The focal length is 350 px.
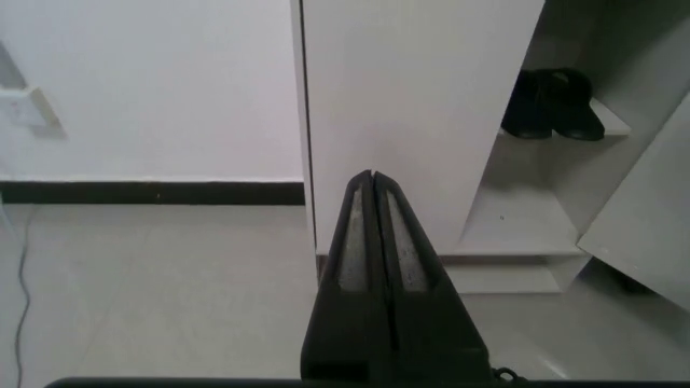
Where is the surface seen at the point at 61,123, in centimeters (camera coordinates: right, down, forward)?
(-62.8, -16.7, 78.3)

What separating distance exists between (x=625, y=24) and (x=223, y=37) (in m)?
0.703

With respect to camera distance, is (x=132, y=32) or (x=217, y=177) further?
(x=217, y=177)

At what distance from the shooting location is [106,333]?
69.7 cm

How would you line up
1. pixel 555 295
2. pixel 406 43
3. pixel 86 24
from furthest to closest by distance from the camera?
pixel 555 295 > pixel 86 24 > pixel 406 43

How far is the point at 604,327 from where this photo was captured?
28.95 inches

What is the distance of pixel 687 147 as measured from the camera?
481mm

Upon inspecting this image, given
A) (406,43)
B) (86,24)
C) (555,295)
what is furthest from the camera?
(555,295)

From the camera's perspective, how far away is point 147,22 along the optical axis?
648 millimetres

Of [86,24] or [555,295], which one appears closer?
[86,24]

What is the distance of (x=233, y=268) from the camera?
0.806 metres

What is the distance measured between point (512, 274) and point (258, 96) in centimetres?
68.4

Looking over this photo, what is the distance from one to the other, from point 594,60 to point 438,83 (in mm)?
431

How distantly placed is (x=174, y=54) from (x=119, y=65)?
11.8cm

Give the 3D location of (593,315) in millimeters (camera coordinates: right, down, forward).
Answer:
(542, 254, 754)

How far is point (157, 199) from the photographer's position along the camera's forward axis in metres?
0.919

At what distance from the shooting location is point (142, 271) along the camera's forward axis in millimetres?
800

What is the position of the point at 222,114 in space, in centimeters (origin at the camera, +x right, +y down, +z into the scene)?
(-26.5, -18.3, 77.5)

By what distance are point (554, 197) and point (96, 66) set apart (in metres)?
0.998

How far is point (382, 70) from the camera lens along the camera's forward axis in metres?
0.418

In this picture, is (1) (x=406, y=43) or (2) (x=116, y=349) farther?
(2) (x=116, y=349)

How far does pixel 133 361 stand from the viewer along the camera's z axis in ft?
2.167
